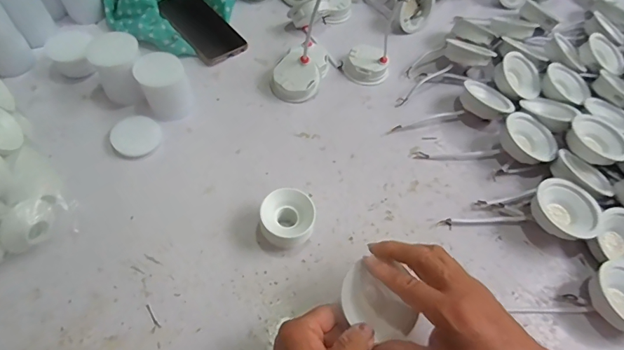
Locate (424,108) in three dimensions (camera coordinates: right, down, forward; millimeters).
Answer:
(157, -95, 582)

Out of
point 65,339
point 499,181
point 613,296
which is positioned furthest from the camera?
point 499,181

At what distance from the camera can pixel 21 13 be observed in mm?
518

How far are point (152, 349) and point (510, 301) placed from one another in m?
0.368

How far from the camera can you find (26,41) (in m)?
0.536

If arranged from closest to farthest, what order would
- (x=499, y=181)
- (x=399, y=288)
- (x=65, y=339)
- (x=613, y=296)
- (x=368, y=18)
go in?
(x=399, y=288)
(x=65, y=339)
(x=613, y=296)
(x=499, y=181)
(x=368, y=18)

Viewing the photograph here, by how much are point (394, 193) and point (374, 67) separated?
0.653 ft

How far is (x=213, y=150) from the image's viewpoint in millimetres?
504

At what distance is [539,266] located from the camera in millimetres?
472

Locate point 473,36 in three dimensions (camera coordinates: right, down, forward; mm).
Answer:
(243, -210, 628)

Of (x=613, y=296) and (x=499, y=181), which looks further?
(x=499, y=181)

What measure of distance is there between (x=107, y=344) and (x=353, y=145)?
0.357 metres

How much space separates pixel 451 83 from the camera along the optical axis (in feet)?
2.018

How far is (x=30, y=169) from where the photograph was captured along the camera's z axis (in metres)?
0.400

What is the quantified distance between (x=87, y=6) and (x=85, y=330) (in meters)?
0.478

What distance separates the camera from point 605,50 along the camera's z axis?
0.652 meters

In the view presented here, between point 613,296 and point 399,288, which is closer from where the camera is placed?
point 399,288

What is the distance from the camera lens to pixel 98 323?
0.382m

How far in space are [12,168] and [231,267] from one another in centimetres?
24.7

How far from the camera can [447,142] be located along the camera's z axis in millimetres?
551

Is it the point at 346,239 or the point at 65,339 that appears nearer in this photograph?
the point at 65,339

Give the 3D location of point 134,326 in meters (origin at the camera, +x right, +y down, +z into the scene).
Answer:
(-0.174, 0.149, 0.385)

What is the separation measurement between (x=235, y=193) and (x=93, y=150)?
0.190 meters
